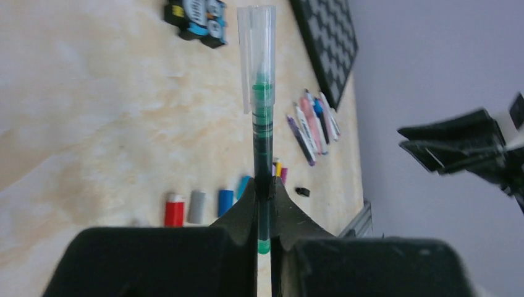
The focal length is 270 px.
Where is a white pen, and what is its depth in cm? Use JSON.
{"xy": [310, 142], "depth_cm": 48.9}
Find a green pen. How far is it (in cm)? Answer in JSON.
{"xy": [255, 17], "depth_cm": 10.8}
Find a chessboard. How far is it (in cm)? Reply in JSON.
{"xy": [322, 17], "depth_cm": 54.9}
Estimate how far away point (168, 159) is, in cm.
24.3
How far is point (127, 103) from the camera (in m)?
0.21
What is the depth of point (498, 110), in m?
0.67
